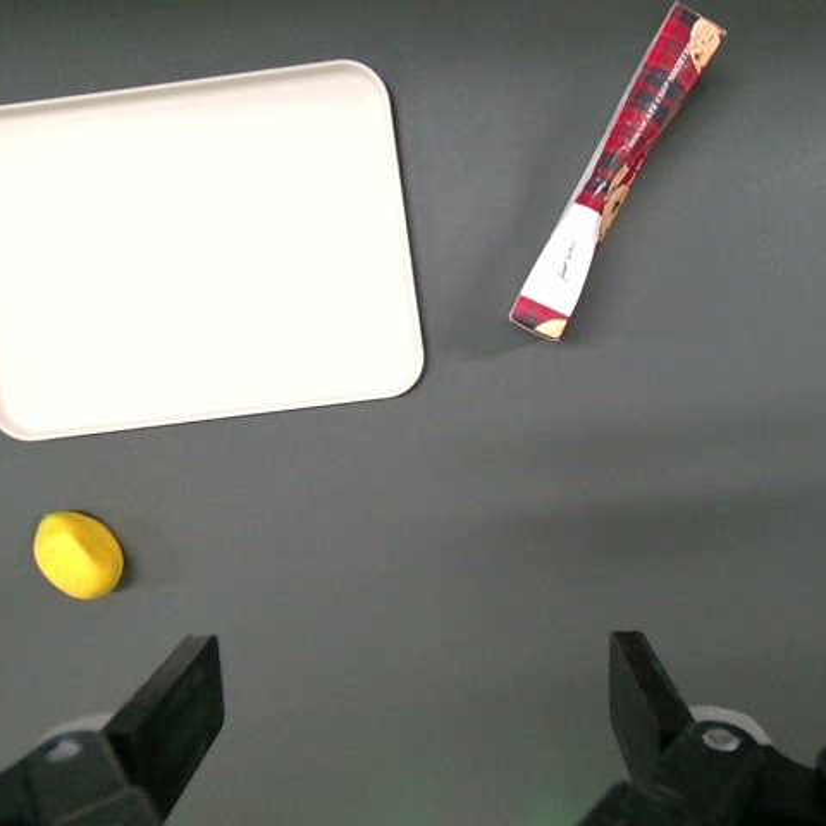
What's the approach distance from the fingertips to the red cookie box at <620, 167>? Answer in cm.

31.8

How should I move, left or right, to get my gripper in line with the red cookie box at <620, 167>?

right

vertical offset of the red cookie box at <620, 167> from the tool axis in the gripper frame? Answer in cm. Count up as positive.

17.4

